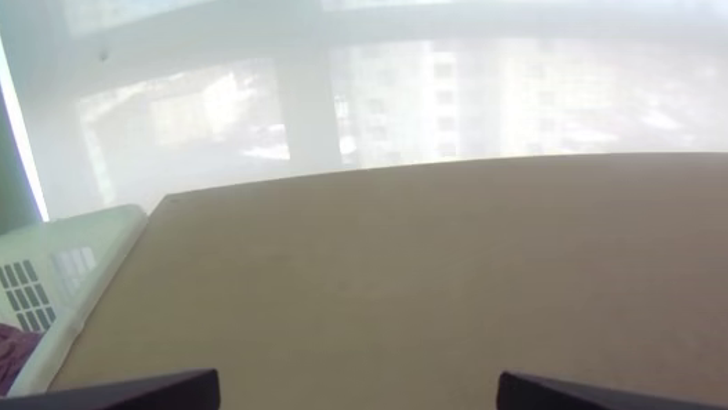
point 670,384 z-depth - 9 in
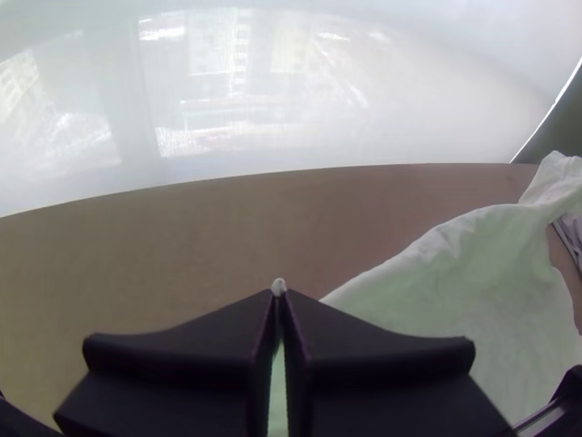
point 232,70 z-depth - 16 in
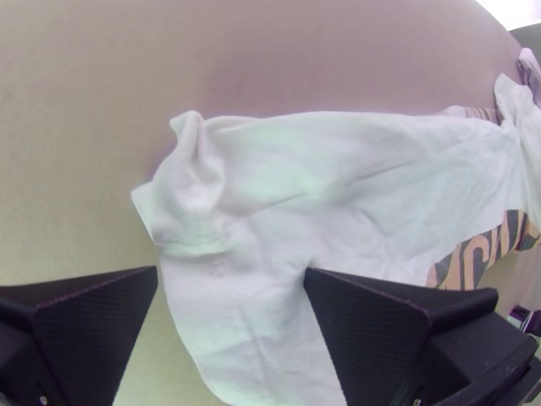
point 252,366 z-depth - 5 in
